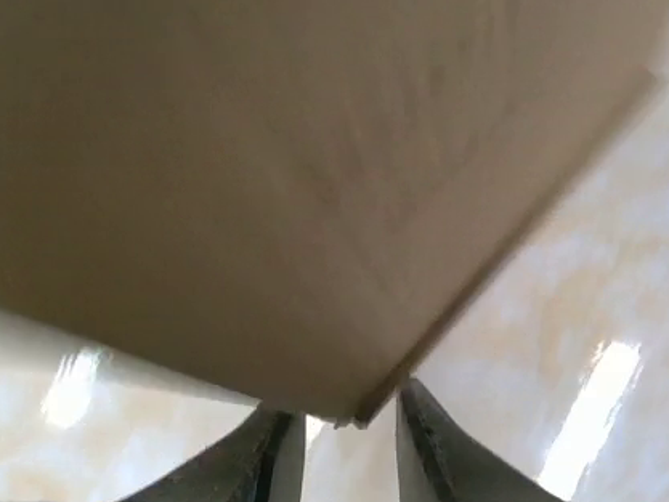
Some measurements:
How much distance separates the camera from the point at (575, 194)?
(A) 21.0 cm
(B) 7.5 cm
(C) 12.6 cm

(A) 21.0 cm

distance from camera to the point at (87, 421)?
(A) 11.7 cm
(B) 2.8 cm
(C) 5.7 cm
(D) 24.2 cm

(D) 24.2 cm

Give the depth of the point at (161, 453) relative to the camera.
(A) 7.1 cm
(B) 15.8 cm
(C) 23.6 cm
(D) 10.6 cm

(C) 23.6 cm

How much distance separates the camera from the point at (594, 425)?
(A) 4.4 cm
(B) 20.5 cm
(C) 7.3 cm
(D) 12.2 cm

(B) 20.5 cm

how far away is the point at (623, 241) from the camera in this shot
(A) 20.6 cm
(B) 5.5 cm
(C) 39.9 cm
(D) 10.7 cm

(A) 20.6 cm

